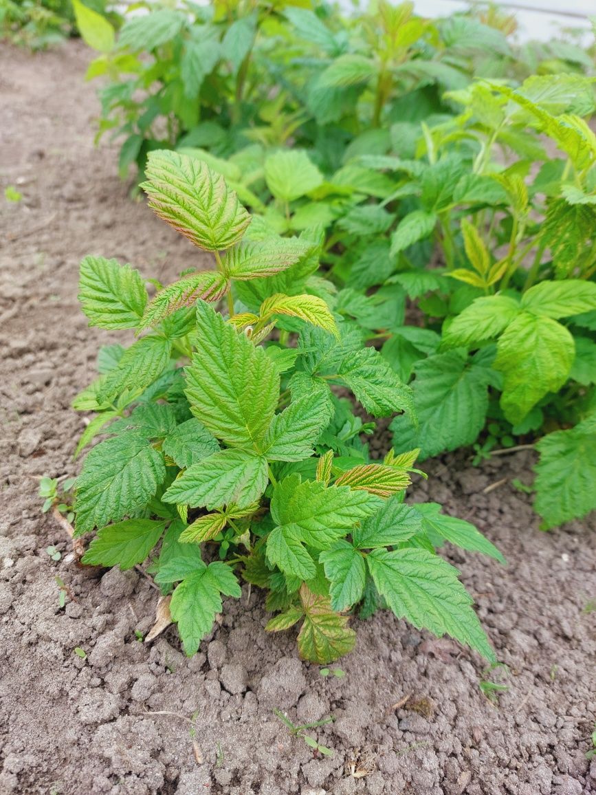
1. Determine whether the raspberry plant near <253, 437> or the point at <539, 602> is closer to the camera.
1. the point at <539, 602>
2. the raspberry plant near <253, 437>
2. the raspberry plant near <253, 437>
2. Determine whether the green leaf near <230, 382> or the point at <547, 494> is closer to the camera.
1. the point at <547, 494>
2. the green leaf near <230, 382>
2. the green leaf near <230, 382>
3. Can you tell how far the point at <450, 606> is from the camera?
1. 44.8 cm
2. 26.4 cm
1. 44.8 cm
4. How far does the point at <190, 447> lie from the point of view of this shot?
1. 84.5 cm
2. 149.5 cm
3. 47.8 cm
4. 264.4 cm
3. 47.8 cm
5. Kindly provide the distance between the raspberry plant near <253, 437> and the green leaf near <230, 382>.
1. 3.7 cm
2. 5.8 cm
1. 3.7 cm
